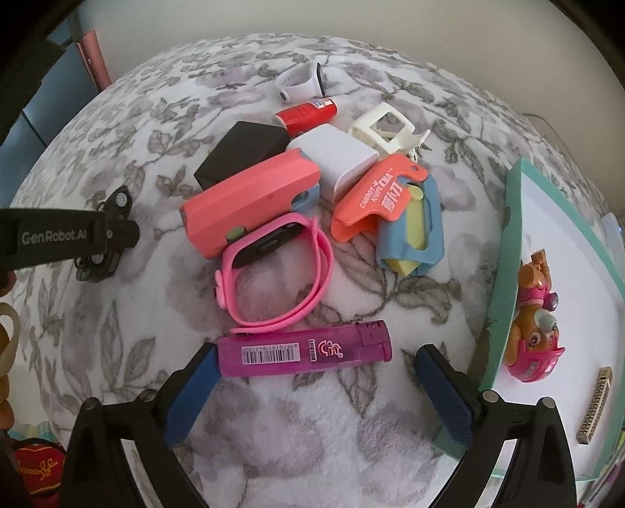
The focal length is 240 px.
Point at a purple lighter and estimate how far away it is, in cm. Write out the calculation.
Pixel: (305, 350)
Edges: (301, 330), (305, 372)
Span in the image = √((305 - 301)² + (372 - 330)²) = 42 px
True span ≈ 1.9 cm
Distance = focal length · true span / span in the image = 240 · 1.9 / 42 = 10.9 cm
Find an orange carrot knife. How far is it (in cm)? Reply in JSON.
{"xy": [375, 195], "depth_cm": 12.0}
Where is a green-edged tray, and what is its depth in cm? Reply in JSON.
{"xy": [508, 242], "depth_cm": 12.1}
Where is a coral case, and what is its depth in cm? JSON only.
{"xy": [250, 203], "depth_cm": 10.1}
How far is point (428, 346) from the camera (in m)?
0.101
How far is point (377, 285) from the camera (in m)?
0.125
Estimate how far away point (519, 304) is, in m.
0.100
